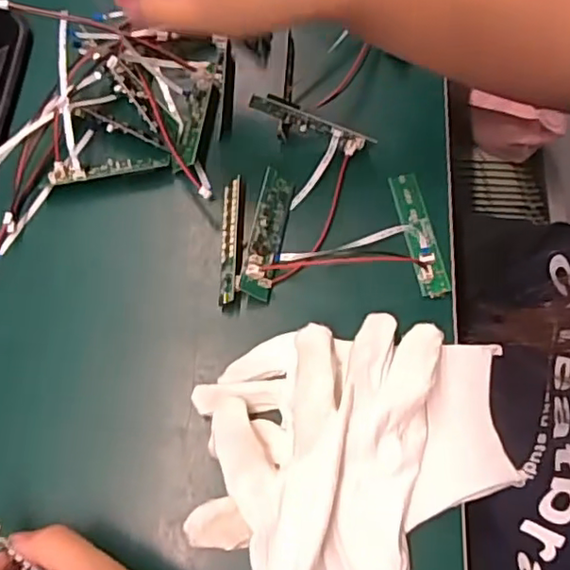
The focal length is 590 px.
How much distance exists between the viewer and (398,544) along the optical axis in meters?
0.300

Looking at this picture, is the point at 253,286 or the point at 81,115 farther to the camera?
the point at 81,115

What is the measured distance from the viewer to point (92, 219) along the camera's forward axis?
15.36 inches

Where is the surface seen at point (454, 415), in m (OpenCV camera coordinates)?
(0.094, 0.073, 0.330)

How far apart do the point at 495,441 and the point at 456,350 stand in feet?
0.177

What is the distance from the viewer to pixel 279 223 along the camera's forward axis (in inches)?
14.62

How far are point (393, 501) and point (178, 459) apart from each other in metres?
0.118

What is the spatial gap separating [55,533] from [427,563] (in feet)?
0.648

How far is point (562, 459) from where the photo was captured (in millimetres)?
290

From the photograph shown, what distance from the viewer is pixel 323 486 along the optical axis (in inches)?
11.97

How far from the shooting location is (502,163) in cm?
100.9

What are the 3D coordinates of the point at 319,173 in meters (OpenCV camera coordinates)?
(0.022, -0.071, 0.378)

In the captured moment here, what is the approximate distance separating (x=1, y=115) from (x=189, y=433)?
27.0cm

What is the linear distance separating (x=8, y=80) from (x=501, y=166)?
0.814 metres

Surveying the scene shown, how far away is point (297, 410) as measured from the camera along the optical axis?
314 mm

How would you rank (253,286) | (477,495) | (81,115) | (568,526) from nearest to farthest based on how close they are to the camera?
(568,526)
(477,495)
(253,286)
(81,115)

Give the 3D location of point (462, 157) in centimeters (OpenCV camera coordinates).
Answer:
(30.3, -21.8, 101.3)

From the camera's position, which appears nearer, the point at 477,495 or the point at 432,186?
the point at 477,495

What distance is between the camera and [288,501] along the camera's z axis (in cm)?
30.4

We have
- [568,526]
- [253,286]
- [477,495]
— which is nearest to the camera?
[568,526]

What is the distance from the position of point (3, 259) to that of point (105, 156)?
0.094m

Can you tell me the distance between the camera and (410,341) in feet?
1.040

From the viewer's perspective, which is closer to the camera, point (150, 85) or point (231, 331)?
point (231, 331)
